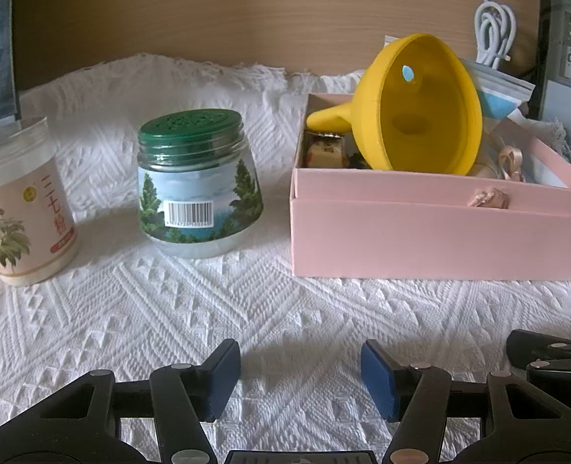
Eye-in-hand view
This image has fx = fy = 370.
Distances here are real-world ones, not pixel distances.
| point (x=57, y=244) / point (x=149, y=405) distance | 176 mm |
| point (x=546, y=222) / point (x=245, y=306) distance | 177 mm |
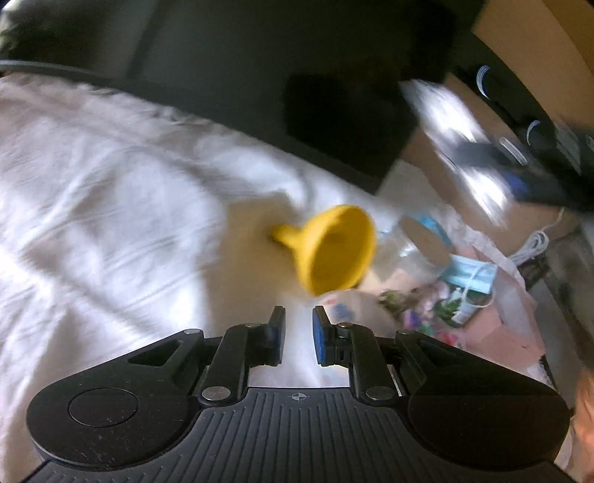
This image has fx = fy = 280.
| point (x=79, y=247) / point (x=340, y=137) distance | 268 mm |
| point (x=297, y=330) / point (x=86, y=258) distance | 194 mm |
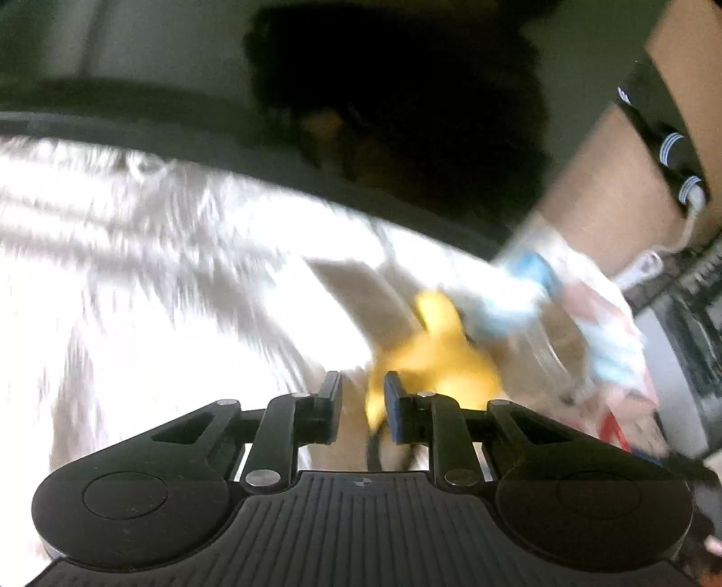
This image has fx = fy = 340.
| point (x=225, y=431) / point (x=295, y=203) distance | 209 mm |
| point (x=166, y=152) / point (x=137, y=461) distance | 175 mm |
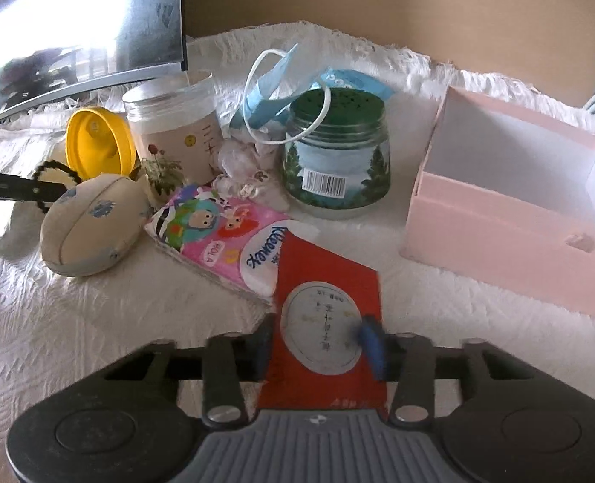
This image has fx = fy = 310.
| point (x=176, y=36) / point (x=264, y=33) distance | 109 mm |
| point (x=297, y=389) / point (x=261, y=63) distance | 348 mm |
